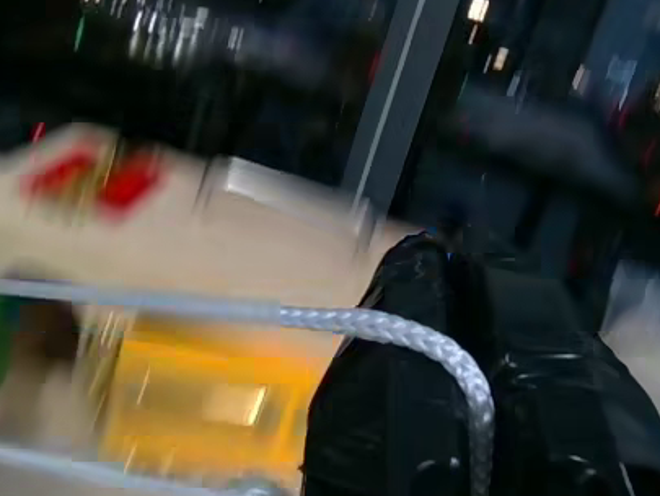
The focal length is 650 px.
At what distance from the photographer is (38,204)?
0.34 meters

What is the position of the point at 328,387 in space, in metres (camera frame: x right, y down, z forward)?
(0.000, 0.014, 0.065)

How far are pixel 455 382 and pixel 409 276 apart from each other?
16 mm

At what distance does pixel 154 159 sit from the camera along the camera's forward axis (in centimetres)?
40.3

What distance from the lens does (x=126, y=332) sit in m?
0.32

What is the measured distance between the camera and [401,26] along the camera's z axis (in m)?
0.90

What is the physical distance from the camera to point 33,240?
1.102 feet

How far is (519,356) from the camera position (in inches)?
2.46

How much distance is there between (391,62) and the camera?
904 millimetres

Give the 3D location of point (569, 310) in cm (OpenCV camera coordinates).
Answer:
(2.6, 0.7, 6.9)

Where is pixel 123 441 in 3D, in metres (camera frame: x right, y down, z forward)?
(-0.102, 0.096, 0.334)

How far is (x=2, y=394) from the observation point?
1.135 feet

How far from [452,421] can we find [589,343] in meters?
0.02

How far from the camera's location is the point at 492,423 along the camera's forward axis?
62mm
